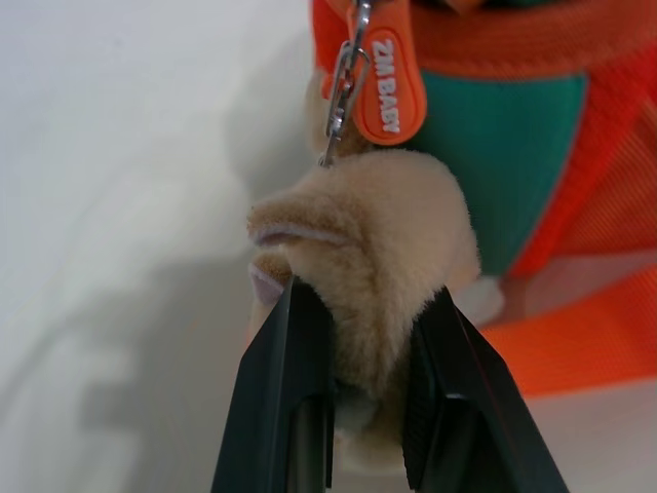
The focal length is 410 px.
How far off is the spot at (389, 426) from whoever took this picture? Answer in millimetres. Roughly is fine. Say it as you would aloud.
seventy-two millimetres
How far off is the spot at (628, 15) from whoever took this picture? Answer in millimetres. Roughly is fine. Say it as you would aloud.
sixty-eight millimetres
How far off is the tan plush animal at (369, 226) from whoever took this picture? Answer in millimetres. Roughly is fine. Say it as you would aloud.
sixty-nine millimetres
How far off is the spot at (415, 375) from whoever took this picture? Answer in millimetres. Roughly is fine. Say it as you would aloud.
sixty-three millimetres
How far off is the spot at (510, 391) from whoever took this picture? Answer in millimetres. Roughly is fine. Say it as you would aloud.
sixty-two millimetres
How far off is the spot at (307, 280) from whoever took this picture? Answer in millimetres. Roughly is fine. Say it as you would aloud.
sixty-nine millimetres
